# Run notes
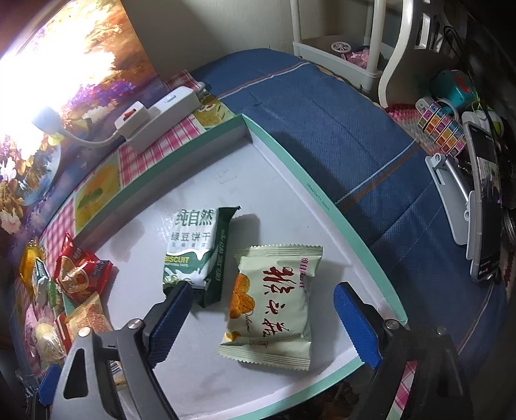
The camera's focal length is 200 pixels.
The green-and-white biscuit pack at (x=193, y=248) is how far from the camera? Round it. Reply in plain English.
14 centimetres from the camera.
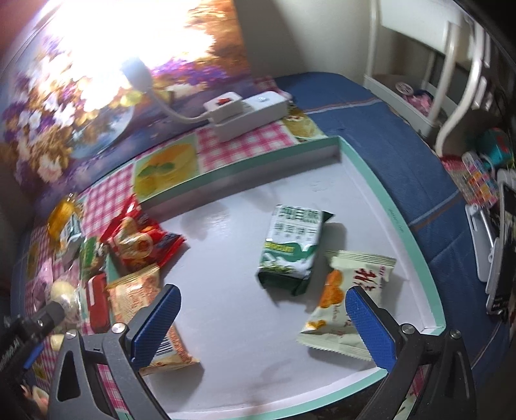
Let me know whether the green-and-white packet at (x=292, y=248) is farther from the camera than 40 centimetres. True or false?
false
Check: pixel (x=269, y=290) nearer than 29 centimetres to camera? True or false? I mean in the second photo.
true
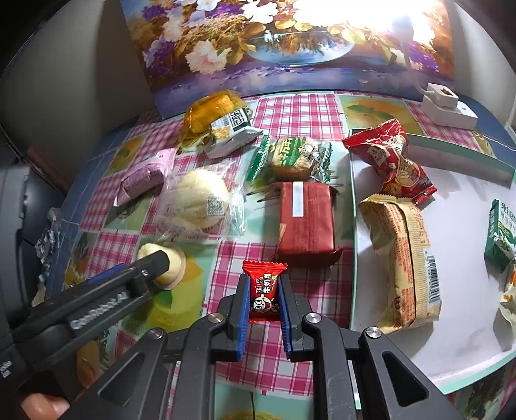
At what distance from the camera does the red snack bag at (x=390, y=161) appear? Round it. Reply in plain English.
It's roughly 12 centimetres from the lens.
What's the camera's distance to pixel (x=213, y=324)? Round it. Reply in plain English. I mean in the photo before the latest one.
About 16 centimetres.
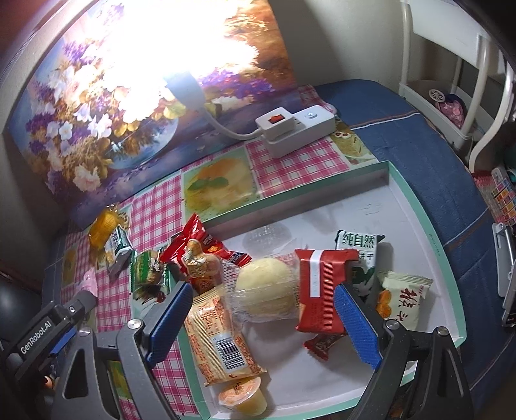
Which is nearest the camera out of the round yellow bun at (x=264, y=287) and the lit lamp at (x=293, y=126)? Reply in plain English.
Looks like the round yellow bun.
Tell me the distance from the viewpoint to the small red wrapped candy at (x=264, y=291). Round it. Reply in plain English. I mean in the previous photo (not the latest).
About 11 centimetres from the camera.
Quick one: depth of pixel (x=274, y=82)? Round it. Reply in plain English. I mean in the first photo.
It's roughly 24 centimetres from the lens.
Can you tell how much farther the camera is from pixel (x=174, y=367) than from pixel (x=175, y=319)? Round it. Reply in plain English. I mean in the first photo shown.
5 centimetres behind.
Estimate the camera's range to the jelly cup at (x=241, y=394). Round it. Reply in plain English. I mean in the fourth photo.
Its depth is about 13 centimetres.
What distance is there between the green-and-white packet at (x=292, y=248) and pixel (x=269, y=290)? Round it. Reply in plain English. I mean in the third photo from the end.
roughly 4 centimetres
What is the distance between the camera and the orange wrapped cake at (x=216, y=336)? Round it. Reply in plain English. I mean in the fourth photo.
Looks like 16 centimetres.
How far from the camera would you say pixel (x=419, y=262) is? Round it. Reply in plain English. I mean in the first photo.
Roughly 14 centimetres.
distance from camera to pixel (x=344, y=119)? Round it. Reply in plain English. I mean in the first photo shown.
Roughly 20 centimetres.
